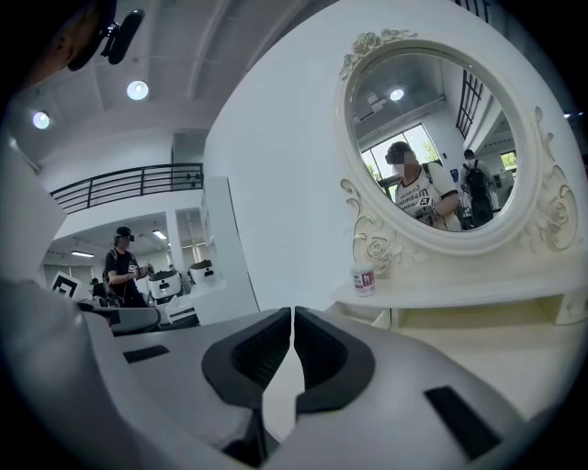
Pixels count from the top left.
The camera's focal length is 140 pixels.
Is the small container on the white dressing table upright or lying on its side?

It is standing upright.

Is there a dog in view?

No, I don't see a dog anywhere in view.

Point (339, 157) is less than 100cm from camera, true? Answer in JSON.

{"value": true}

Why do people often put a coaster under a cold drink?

It keeps moisture from the glass from marking the table.

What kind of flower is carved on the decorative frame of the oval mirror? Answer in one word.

Rose

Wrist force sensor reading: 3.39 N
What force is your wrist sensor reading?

3.39 N

